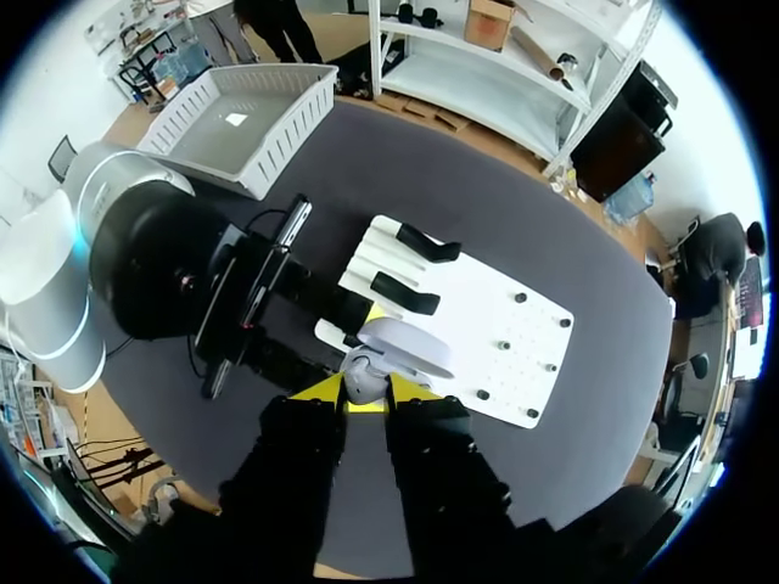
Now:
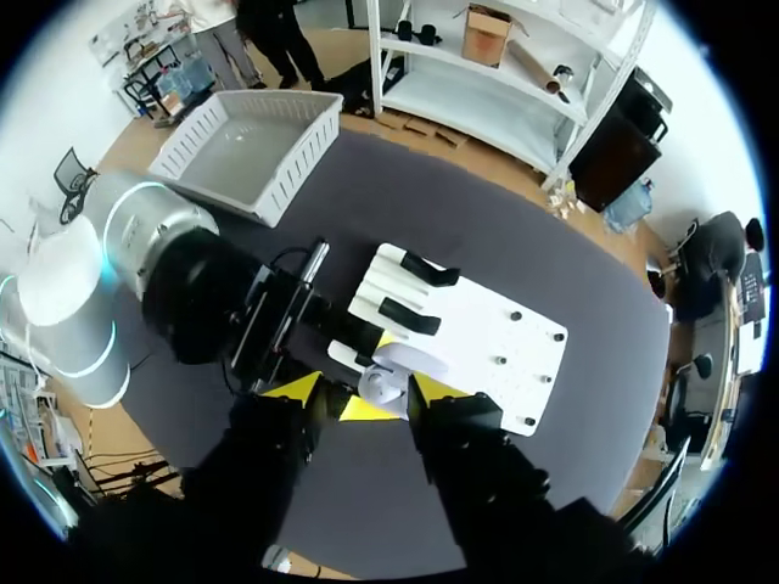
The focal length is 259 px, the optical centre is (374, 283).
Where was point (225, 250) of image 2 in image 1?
[184, 202]
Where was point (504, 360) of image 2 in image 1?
[507, 345]
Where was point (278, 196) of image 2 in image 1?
[265, 166]
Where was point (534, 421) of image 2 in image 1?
[537, 413]
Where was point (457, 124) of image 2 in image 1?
[457, 107]
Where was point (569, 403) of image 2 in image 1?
[573, 394]
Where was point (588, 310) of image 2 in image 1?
[594, 296]
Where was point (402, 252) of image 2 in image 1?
[397, 224]
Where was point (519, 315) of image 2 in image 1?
[523, 297]
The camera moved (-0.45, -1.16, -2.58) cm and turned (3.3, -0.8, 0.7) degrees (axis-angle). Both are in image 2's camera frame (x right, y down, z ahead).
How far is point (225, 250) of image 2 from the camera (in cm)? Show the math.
Match in image 1: (184, 202)
Lens distortion: too large to triangulate
Depth: about 10.8 cm
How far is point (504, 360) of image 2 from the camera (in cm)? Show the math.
Match in image 1: (507, 345)
Lens distortion: too large to triangulate
Depth: about 27.8 cm
